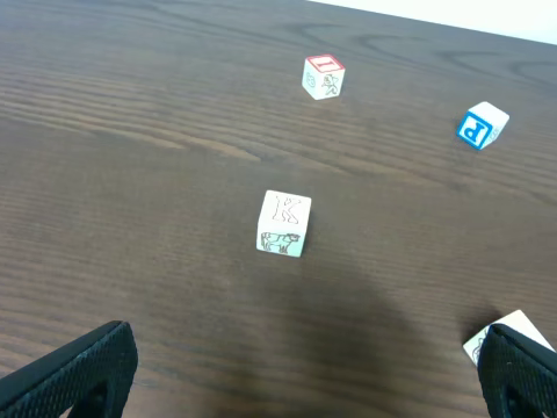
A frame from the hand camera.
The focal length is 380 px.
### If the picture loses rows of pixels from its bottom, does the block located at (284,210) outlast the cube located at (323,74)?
No

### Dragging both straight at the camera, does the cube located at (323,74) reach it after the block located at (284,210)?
Yes

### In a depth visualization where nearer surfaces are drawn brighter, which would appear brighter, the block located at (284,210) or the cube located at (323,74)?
The block

